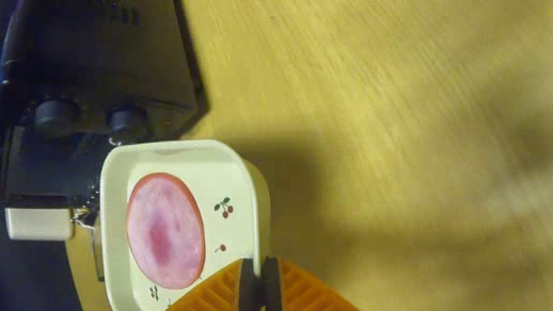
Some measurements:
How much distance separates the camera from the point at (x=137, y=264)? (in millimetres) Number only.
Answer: 229
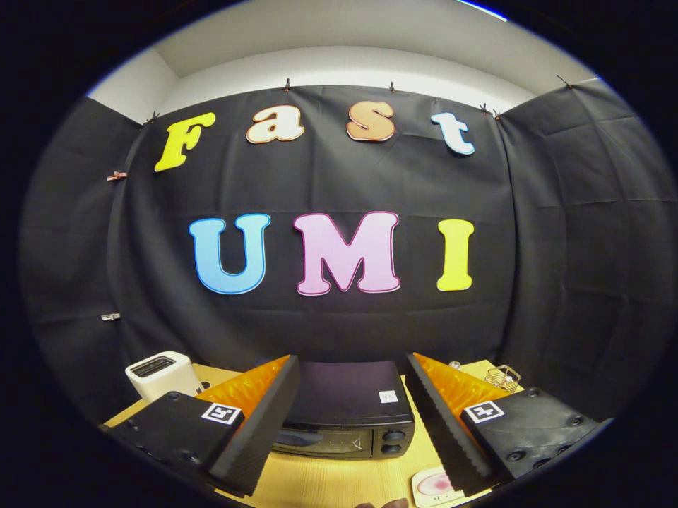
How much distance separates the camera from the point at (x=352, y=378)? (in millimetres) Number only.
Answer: 389
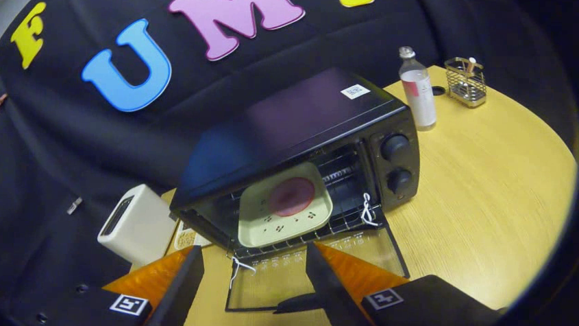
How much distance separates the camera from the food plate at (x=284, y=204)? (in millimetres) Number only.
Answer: 336
